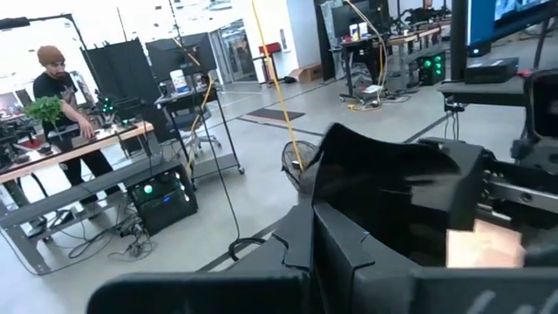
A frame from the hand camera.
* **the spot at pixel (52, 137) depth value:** 90 inches.
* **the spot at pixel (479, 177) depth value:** 7 inches.
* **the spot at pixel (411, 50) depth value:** 186 inches.
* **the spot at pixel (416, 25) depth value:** 182 inches.
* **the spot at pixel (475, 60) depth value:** 36 inches.
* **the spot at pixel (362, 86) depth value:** 191 inches.
